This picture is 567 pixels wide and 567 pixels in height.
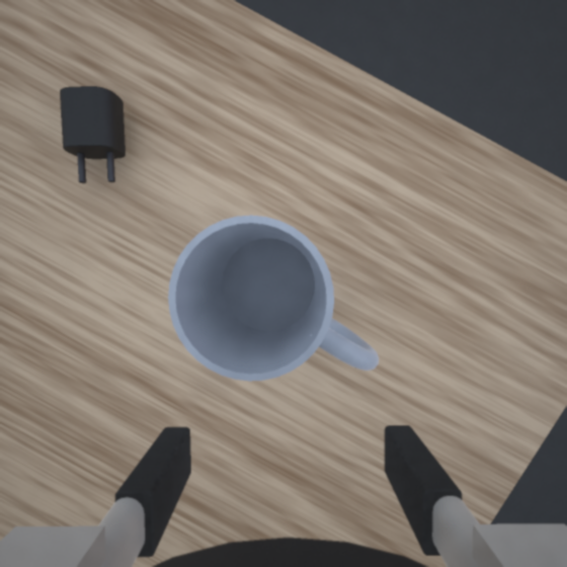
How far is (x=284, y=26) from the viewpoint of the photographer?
8.35 inches

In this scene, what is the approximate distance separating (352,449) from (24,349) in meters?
0.241

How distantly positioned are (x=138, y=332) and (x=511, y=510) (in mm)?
286

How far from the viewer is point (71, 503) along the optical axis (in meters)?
0.239

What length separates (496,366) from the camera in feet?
0.723

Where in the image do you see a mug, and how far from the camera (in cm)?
[258,302], 22.0 cm

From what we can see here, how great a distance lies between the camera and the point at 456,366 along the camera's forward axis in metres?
0.221

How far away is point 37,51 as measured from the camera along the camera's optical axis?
0.719ft

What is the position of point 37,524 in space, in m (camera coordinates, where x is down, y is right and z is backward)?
(0.177, -0.180, -0.241)

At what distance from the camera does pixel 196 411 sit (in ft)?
0.757

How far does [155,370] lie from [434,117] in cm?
25.2

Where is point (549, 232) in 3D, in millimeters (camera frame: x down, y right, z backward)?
(-33, 173, -213)

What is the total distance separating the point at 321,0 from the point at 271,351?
22.2cm

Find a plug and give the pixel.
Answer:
(92, 127)

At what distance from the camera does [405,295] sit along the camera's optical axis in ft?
0.721

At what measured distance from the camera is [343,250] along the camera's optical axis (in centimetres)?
21.9
